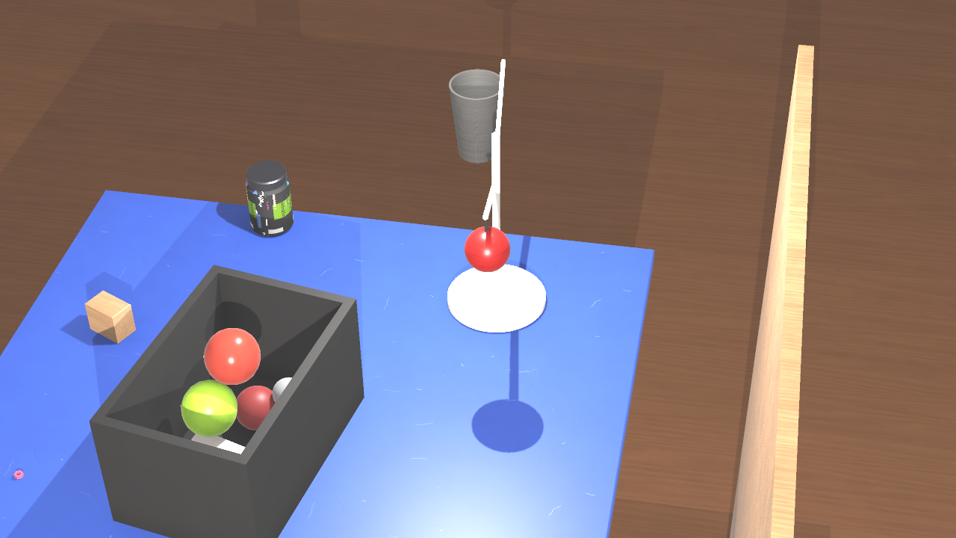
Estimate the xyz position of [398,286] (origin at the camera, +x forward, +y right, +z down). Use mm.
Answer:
(2193, -114, 25)

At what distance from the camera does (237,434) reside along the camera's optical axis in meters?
1.964

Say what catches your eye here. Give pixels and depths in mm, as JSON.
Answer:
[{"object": "cup", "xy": [475, 112], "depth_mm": 2076}, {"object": "block", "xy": [110, 317], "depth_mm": 2076}]

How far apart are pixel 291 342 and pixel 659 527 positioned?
129.1 cm

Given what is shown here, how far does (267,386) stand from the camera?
79.99 inches

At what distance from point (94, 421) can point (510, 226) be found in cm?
214.1

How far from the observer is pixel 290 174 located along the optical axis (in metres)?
3.990

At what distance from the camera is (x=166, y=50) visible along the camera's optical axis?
4.476 meters

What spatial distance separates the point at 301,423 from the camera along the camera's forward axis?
1.825 meters

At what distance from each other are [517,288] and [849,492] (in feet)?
4.107

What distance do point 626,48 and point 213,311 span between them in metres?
2.694

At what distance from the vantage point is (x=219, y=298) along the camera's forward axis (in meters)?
1.975

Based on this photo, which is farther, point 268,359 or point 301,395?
point 268,359

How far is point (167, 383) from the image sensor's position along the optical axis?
188.8cm

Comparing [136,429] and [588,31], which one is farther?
[588,31]

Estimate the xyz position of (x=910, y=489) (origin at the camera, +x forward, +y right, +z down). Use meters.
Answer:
(3.119, 0.881, 0.448)

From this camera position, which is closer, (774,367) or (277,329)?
(774,367)

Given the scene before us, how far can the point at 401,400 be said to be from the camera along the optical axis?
2012mm
